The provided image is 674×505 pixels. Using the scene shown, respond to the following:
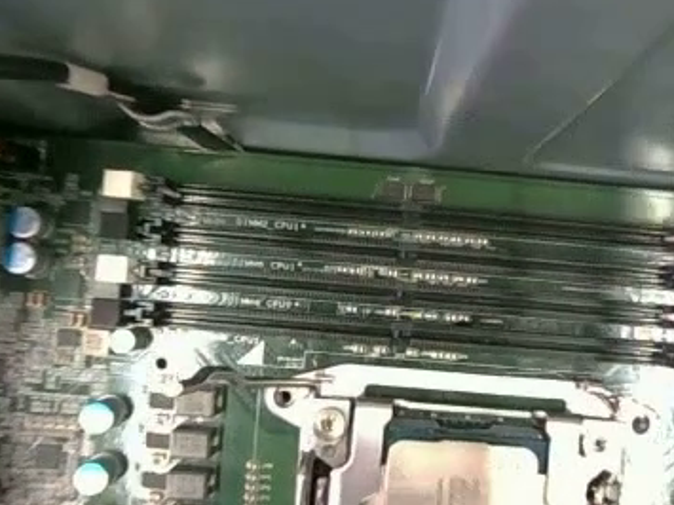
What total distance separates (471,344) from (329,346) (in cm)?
3.7

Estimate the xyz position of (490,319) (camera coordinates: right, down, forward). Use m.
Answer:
(0.040, 0.018, 0.194)

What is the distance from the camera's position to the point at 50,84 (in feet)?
0.514

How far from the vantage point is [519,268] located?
7.64 inches

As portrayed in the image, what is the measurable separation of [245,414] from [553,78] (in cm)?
11.9

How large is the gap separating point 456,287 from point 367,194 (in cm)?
3.4

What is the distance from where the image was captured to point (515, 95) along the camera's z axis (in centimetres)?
13.3

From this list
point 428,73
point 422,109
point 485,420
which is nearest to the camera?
point 428,73

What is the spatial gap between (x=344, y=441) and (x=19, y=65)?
0.368 feet

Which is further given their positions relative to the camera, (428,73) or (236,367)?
(236,367)

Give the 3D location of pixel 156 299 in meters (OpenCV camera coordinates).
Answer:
(-0.044, 0.012, 0.193)

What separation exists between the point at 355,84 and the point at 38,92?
0.069 m

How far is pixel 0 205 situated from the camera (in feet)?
0.666

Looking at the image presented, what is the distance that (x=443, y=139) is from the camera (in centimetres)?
17.5

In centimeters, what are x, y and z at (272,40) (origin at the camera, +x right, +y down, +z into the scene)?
(-1.0, -3.5, 12.8)

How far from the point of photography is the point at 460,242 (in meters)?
0.195

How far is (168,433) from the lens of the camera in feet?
0.646

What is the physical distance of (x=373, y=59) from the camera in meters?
0.131

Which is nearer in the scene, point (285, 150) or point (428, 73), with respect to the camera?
point (428, 73)

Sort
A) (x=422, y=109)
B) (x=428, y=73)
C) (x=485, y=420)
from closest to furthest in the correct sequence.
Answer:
(x=428, y=73) < (x=422, y=109) < (x=485, y=420)

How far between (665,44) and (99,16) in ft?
0.288

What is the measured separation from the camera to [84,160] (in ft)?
0.667

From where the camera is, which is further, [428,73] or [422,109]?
[422,109]
